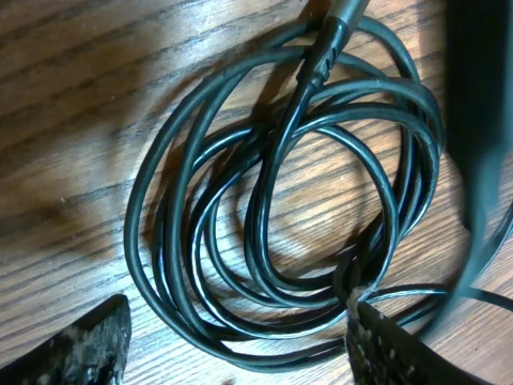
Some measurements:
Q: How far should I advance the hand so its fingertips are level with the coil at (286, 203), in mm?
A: 38
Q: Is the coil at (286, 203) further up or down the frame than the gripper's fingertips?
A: up
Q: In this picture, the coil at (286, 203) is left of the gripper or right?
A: right
